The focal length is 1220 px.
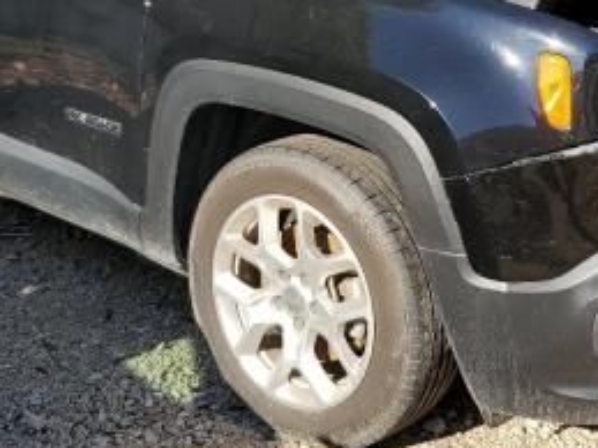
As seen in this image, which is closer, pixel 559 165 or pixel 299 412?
pixel 559 165

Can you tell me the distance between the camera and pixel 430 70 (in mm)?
2690

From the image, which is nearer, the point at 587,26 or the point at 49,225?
the point at 587,26

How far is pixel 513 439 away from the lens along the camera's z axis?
3231mm

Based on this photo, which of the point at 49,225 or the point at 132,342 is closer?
the point at 132,342

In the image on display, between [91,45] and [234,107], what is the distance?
548 mm

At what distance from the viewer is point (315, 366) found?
3.14 meters

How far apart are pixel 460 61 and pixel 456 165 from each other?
230 millimetres

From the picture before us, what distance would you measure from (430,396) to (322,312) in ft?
1.10

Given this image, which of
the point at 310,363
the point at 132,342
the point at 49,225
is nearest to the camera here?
the point at 310,363

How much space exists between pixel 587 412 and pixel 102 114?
1.60 metres

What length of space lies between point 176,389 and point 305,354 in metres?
0.55

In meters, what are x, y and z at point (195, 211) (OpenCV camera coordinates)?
(-0.29, -0.04, 3.39)

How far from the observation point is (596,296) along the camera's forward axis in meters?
2.63

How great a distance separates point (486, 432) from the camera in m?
3.26

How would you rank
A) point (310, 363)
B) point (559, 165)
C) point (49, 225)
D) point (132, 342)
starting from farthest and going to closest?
point (49, 225)
point (132, 342)
point (310, 363)
point (559, 165)

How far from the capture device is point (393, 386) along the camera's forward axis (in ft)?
9.62

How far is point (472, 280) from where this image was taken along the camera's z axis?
2728 mm

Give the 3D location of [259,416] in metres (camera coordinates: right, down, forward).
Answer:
(-0.10, 0.51, 3.33)

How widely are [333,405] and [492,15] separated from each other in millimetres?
1061

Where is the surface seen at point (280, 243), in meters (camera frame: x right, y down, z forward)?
(-0.05, 0.05, 3.13)

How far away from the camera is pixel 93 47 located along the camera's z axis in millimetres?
3469

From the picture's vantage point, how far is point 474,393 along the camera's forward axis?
285 cm
